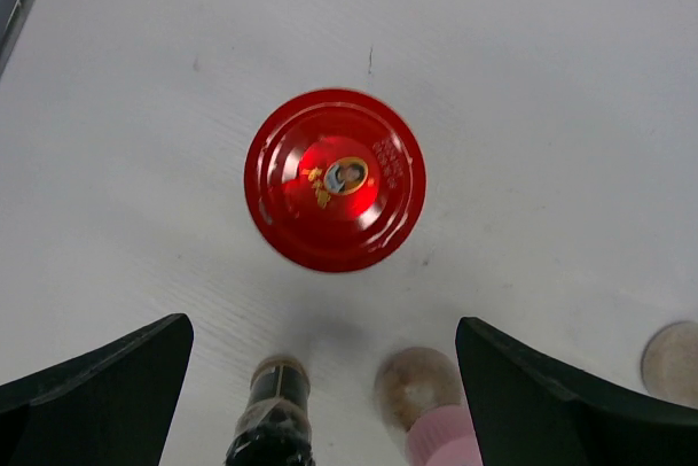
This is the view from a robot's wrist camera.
side offset from the jaws to the pink-lidded jar: 60mm right
the pink-lidded jar forward offset from the fingertips along the tool axis: 48mm
